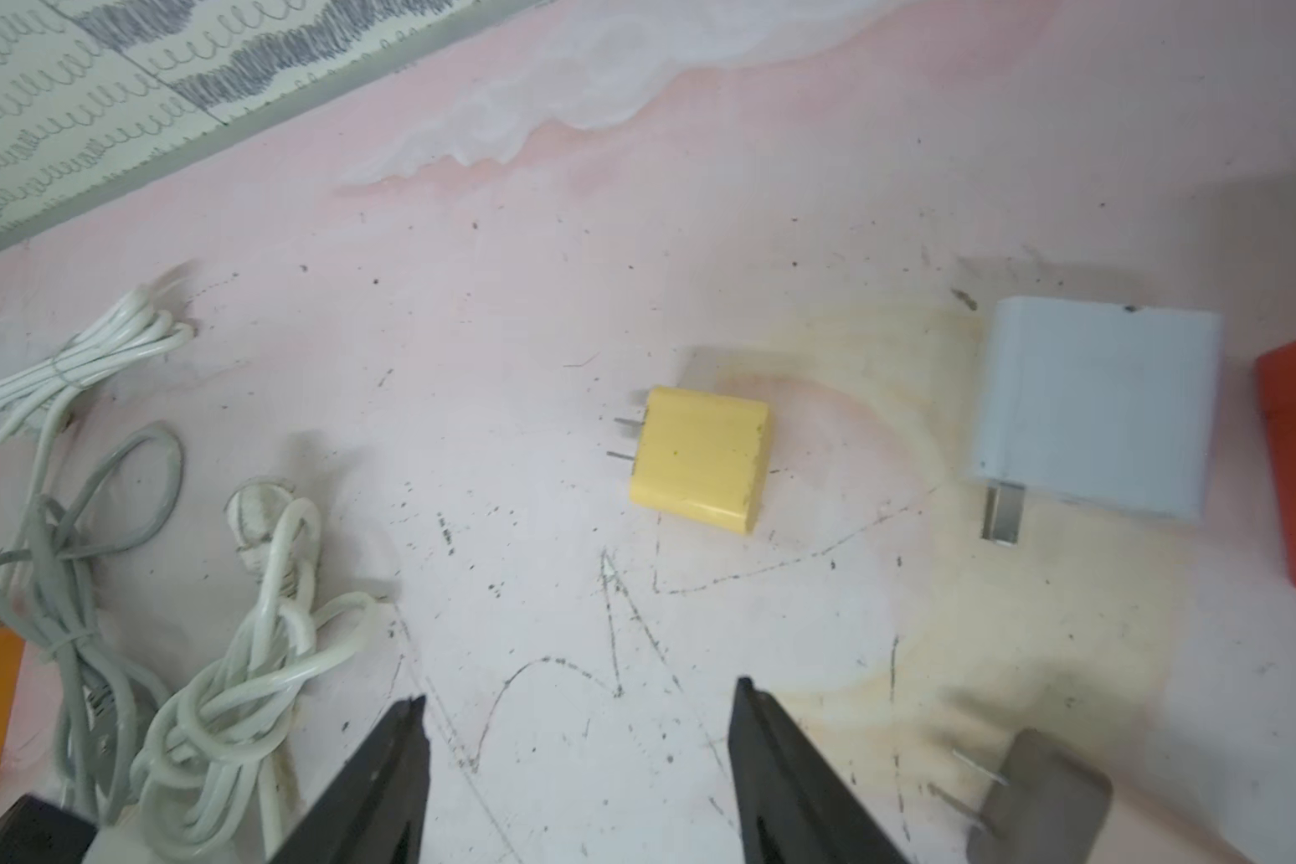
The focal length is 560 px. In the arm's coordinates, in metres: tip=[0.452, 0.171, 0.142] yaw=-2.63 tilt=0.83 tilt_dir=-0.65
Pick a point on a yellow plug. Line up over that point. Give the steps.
Yellow plug: pixel (707, 435)
Spot straight below the gripper: (713, 652)
Offset right in the image ≈ 0.008 m
Offset up in the image ≈ 0.067 m
Image right, in the arm's axes = (cos(yaw), sin(yaw)) = (cos(-2.63), sin(-2.63)) = (-0.872, -0.490)
Image up, in the arm's axes = (-sin(yaw), cos(yaw)) = (0.490, -0.872)
Move = offset right * image right + offset up * image up = 0.008 * (-0.872, -0.490) + 0.067 * (0.490, -0.872) = (0.026, -0.062) m
Goal = tip + move = (0.452, 0.171) + (0.026, -0.062) = (0.478, 0.109) m
Length of the move = sqrt(0.026^2 + (-0.062)^2) = 0.067 m
Lined up to begin with (within 0.02 m)? 0.067 >= 0.02, so no
